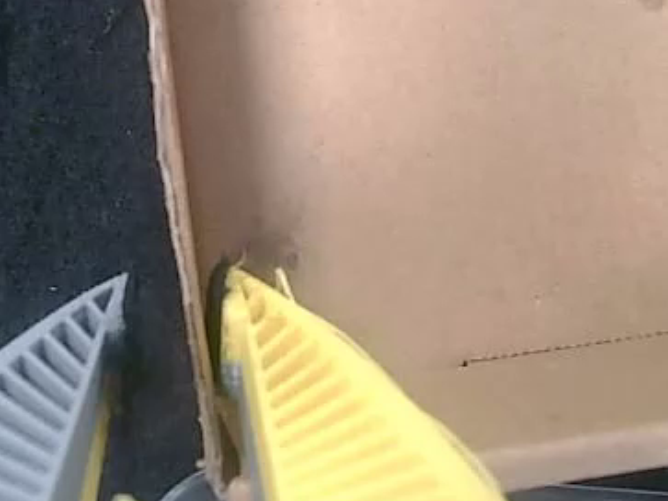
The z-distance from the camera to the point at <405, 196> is 16.1 cm.
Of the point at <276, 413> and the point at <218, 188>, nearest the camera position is the point at <276, 413>.
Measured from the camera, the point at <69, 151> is 15.4 cm away.
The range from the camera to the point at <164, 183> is 15.1 cm.
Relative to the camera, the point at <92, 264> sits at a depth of 15.4 cm.
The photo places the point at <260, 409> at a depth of 10.7 cm.
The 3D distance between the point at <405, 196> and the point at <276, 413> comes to 6.6 cm.
